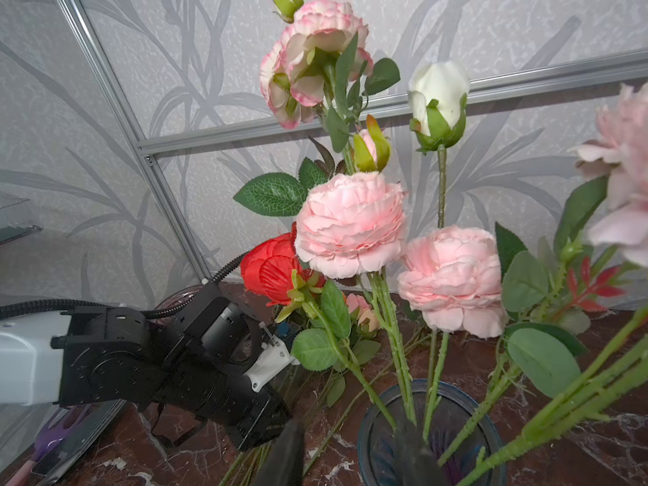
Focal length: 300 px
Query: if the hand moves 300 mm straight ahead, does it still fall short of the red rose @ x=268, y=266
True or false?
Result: False.
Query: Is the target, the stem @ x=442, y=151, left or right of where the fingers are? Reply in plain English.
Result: Aligning the TCP with the stem @ x=442, y=151 requires a shift to the right.
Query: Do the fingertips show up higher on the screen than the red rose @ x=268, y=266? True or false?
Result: False.
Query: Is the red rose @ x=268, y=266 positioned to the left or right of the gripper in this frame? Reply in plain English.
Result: The red rose @ x=268, y=266 lies to the gripper's left.
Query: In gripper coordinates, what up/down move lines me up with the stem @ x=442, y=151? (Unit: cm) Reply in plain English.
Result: The up/down move of the end effector in its own frame that lines it up with the stem @ x=442, y=151 is 5.5 cm up.
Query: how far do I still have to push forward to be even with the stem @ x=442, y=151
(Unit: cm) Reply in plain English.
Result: The forward distance from the fingertips along the gripper's pointing direction to the stem @ x=442, y=151 is 19.7 cm.
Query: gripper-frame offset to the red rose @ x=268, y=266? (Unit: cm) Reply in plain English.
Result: The TCP reaches the red rose @ x=268, y=266 after a tool-frame translation of 6.2 cm left, 2.4 cm down and 15.7 cm forward.
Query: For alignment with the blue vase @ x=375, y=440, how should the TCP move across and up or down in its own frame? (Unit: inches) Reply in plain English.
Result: The sideways and vertical offset from the gripper's axis to the blue vase @ x=375, y=440 is 1.0 in right and 5.2 in down.
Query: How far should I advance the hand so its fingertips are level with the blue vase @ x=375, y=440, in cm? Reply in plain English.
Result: Counting only the direction the gripper points, the blue vase @ x=375, y=440 is ahead of the jaw tips by 8.6 cm.
